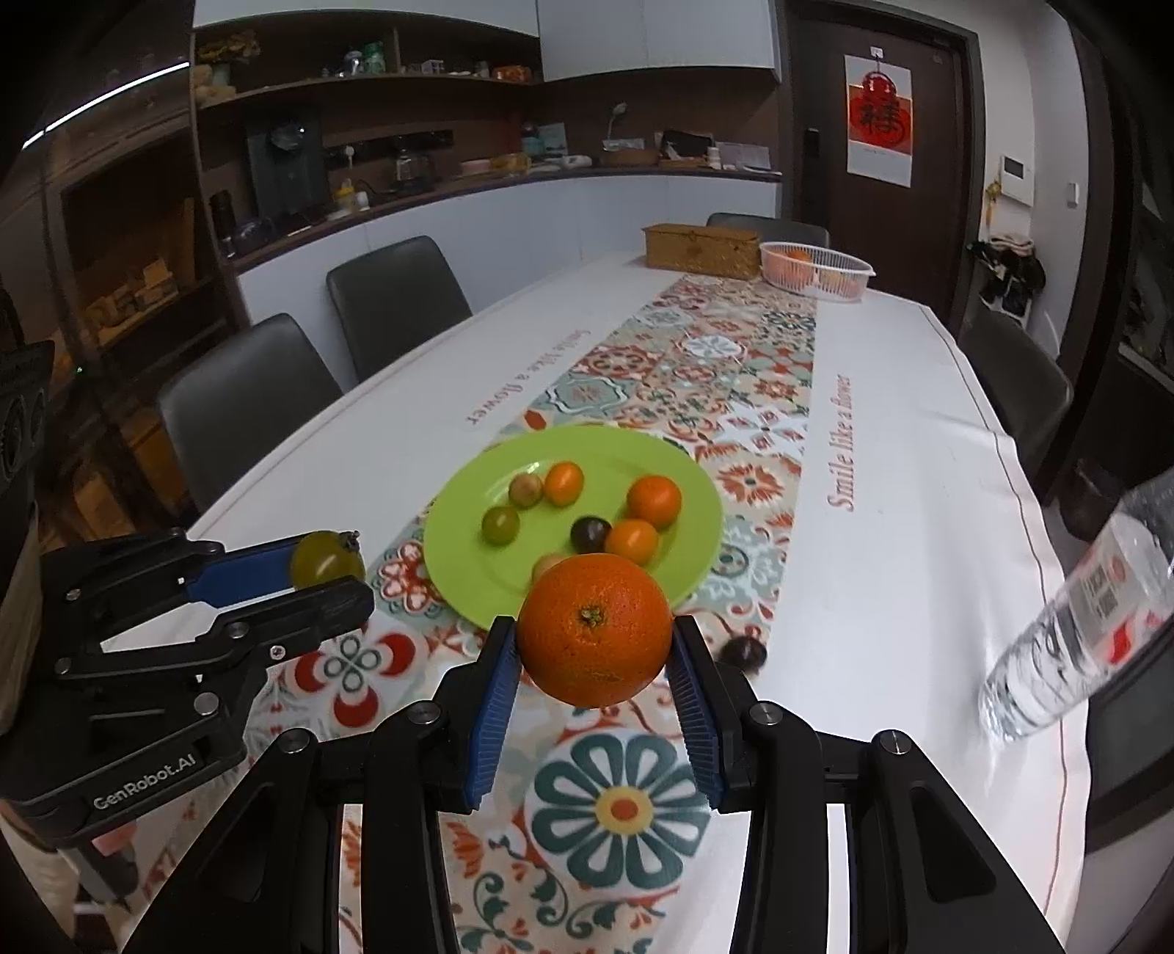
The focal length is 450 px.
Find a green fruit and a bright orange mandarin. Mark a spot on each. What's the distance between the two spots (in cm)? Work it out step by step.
Green fruit: pixel (323, 555), depth ≈ 12.5 cm
Bright orange mandarin: pixel (593, 621), depth ≈ 10.4 cm
Gap in the image plane ≈ 8.6 cm
Depth gap = 12.5 - 10.4 = 2.1 cm
Distance = √(gap in the image plane² + depth gap²) = √(8.6² + 2.1²) = 8.9 cm
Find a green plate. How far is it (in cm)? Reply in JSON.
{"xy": [483, 581], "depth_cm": 29.2}
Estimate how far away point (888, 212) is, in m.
1.461
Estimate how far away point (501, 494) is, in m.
0.361
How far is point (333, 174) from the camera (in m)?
1.034
